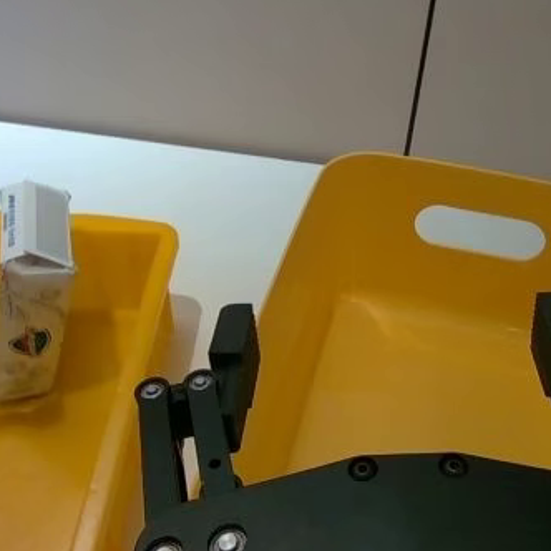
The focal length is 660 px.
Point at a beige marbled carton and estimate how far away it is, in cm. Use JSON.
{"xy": [32, 299], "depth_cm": 31.8}
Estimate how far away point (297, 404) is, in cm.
37.4
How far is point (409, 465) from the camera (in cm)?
12.2
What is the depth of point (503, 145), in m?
0.558
